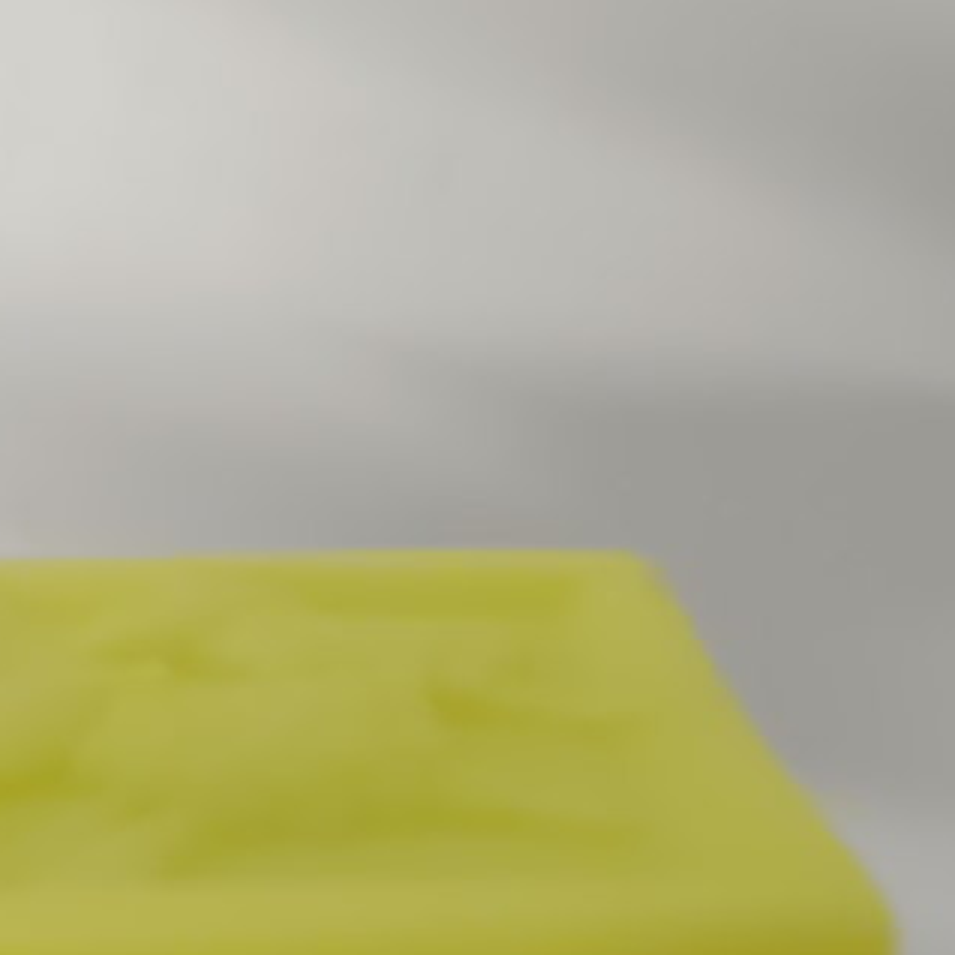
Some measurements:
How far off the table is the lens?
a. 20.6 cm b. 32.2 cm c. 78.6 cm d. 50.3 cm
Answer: a
